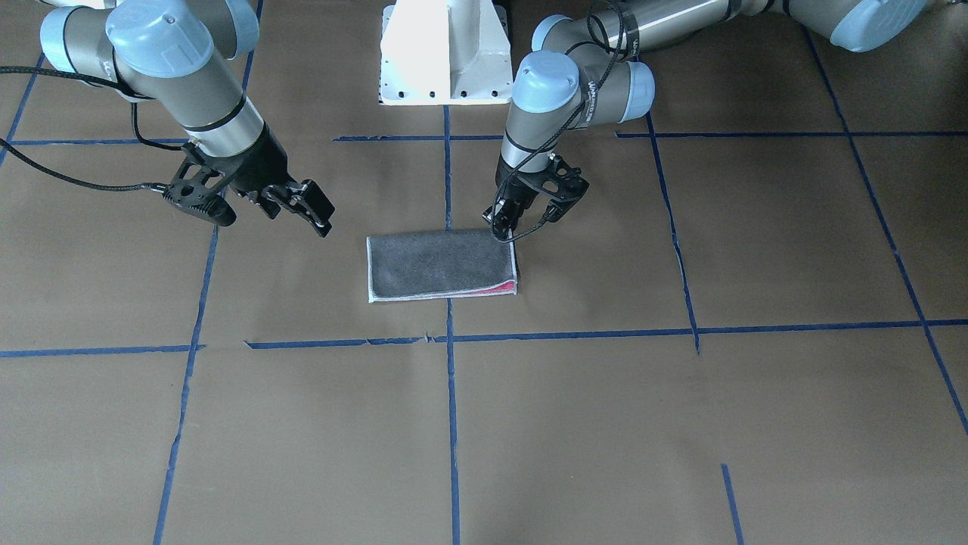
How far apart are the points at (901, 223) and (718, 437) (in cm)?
56.9
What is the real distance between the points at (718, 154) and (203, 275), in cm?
95.4
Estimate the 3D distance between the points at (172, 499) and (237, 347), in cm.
22.2
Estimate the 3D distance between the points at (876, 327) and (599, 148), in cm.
56.4
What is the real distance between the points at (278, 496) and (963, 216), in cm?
127.9
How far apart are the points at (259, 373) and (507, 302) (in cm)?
40.4
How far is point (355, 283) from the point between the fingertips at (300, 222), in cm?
16.3
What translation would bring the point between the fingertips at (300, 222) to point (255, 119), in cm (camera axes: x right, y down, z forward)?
1.2, -9.3, -17.3
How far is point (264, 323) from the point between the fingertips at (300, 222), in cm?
20.2
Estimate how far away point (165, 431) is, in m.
0.76
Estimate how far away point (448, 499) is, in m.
0.74
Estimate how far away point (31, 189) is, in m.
0.91
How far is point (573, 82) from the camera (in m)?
0.63
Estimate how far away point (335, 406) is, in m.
0.78
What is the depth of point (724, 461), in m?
0.78
